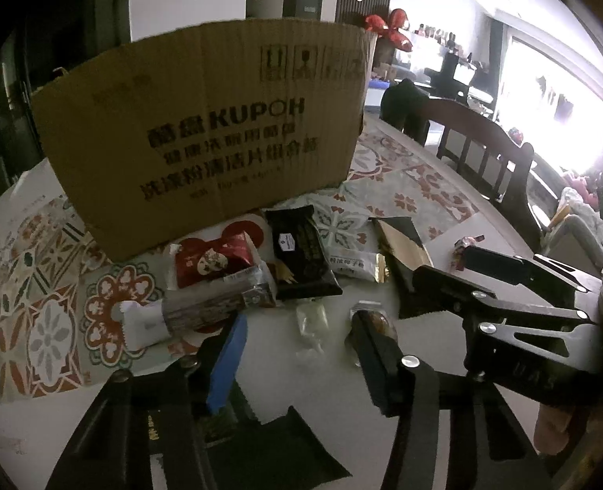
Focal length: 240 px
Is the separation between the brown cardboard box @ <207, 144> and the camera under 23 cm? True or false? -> true
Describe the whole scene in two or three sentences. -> Several small wrapped packets lie on a table partly covered by a patterned surface, with a cardboard box standing behind them. Black gripper jaws reach in from the bottom of the view, and more black mechanical parts are at the right. A wooden chair and a bright window are in the background.
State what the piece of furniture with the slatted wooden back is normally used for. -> It is a chair, normally used for sitting on.
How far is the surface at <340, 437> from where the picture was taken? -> I'd say 10.1 cm.
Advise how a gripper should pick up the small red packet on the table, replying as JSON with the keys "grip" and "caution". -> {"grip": "Close the jaws gently across the middle of the packet", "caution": "Avoid squeezing hard, since the wrapper could tear or its contents could be crushed"}
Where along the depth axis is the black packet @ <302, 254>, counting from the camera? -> 15.9 cm from the camera.
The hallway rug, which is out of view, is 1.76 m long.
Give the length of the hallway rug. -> The hallway rug is 1.76 m long.
